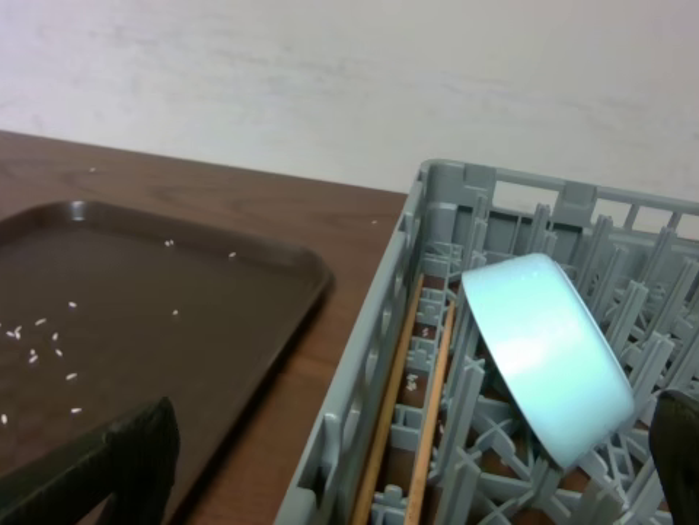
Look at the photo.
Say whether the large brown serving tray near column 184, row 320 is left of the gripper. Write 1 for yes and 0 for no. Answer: 1
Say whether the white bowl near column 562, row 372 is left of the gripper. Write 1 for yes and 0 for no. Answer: 0
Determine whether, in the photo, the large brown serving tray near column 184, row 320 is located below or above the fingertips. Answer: The large brown serving tray near column 184, row 320 appears above the fingertips in the photo.
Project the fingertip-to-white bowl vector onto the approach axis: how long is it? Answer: Roughly 4.0 inches ahead of the tips.
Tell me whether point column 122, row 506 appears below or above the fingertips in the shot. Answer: Point column 122, row 506 appears below the fingertips in the shot.
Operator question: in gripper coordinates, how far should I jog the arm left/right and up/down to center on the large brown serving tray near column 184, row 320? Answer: Move 6.8 inches left and 4.6 inches down.
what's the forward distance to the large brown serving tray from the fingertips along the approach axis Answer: I'd say 9.1 inches.
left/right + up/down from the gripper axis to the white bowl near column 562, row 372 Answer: You'd move 2.7 inches right and 2.5 inches down.
